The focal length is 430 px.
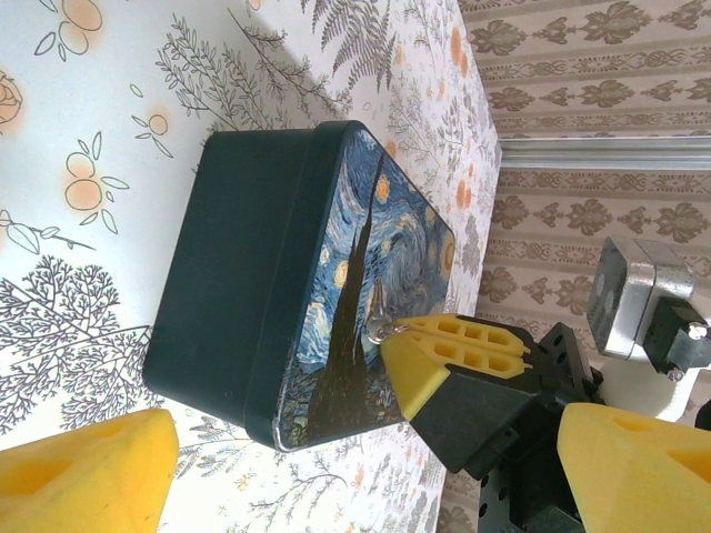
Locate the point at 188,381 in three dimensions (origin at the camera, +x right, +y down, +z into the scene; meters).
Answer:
(-0.067, 0.045, 0.169)

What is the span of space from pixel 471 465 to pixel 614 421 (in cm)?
13.2

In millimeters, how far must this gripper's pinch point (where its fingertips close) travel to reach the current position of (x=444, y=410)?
101

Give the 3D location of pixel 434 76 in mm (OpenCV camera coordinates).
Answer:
(78, -197, 445)

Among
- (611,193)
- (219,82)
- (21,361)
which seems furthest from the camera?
(611,193)

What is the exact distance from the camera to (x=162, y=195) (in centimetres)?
18.1

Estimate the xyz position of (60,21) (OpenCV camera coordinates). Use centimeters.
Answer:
(-9.7, -8.0, 14.0)

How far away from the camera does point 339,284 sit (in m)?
0.17

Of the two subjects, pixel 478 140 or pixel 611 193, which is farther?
pixel 611 193

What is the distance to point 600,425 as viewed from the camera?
7.8cm

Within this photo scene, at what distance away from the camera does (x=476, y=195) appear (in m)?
0.66

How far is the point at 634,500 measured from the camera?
6.9 centimetres

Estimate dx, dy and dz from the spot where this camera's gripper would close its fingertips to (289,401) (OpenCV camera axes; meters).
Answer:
(-0.026, 0.012, 0.057)

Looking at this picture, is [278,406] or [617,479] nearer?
[617,479]

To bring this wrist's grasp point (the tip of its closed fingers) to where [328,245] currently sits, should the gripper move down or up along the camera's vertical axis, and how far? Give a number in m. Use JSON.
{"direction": "up", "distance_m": 0.042}

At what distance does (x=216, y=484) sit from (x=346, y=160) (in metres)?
0.19

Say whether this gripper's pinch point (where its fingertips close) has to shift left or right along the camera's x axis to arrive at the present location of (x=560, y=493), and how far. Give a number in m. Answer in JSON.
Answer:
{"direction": "right", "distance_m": 0.073}

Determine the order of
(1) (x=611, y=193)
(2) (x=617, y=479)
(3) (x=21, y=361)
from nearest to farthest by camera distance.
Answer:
(2) (x=617, y=479) < (3) (x=21, y=361) < (1) (x=611, y=193)

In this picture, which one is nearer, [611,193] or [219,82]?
[219,82]

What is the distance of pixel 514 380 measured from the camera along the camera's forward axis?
17.7cm

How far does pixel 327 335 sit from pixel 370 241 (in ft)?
0.15

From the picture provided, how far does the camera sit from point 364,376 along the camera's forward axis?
0.668ft

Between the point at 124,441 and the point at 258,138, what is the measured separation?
0.457ft

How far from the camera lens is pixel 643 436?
73mm

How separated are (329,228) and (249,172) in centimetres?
4.8

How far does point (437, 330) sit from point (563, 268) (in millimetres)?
635

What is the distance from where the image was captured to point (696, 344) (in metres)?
0.14
